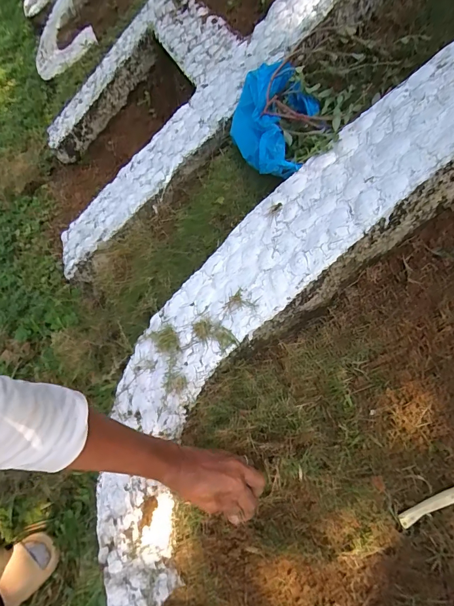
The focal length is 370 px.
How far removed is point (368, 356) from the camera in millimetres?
550

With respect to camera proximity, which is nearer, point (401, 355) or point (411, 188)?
point (411, 188)

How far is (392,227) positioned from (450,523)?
1.211ft

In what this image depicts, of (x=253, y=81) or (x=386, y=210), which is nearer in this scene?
(x=386, y=210)

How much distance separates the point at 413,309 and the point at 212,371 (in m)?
0.314

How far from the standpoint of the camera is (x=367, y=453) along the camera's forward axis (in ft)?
1.626

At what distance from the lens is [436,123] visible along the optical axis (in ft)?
1.554

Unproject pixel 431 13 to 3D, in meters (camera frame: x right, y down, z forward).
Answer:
(0.377, -0.535, 0.686)

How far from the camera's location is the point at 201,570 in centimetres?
46.0

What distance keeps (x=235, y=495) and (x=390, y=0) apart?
35.15 inches

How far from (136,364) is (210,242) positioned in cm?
28.5

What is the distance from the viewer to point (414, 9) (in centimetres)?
69.6

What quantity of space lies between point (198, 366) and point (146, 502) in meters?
0.205

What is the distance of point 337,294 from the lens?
0.566 meters

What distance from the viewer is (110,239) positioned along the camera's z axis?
893mm

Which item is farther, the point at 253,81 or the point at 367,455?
the point at 253,81

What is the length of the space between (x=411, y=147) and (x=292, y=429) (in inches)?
15.88

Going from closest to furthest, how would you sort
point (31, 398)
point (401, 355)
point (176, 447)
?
point (31, 398), point (176, 447), point (401, 355)

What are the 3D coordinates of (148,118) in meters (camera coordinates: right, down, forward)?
(-0.268, -0.629, 1.265)

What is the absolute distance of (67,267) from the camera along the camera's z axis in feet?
3.086

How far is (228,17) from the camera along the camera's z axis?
923mm

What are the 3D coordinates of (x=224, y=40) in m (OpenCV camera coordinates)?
(-0.007, -0.619, 0.877)

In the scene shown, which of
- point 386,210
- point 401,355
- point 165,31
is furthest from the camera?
point 165,31
